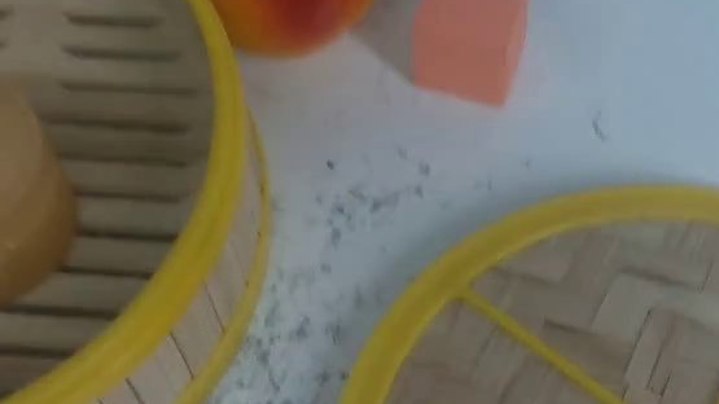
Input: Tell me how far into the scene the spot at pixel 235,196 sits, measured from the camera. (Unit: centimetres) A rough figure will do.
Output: About 37 centimetres from the camera.
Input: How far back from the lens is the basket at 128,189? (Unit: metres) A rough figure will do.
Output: 0.41 metres or so.
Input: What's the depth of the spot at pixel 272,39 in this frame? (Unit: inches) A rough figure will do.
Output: About 18 inches.
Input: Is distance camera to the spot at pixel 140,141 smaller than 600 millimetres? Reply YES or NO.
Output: YES.
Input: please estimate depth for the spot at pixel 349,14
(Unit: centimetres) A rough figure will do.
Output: It's about 45 centimetres away.
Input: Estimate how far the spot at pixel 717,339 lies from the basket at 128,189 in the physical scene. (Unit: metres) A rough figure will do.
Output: Just about 0.20 metres.
